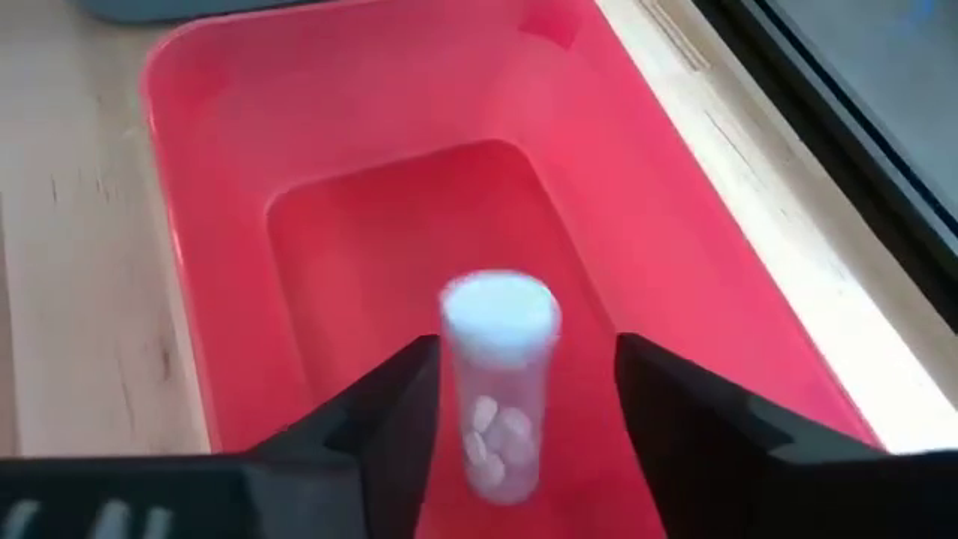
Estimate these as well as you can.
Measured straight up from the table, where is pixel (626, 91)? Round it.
Its height is 6 centimetres.
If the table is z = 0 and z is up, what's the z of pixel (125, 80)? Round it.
Its height is 0 centimetres.
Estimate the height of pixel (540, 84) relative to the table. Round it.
Its height is 3 centimetres.
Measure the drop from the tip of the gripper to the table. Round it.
I'd estimate 6 centimetres.
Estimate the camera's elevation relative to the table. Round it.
It's 16 centimetres up.
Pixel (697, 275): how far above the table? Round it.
It's 5 centimetres up.
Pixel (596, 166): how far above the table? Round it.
Its height is 3 centimetres.
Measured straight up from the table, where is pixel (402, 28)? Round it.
It's 6 centimetres up.
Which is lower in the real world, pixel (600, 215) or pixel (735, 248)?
Pixel (600, 215) is lower.
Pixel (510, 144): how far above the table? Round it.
It's 0 centimetres up.
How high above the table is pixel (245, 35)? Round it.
It's 6 centimetres up.
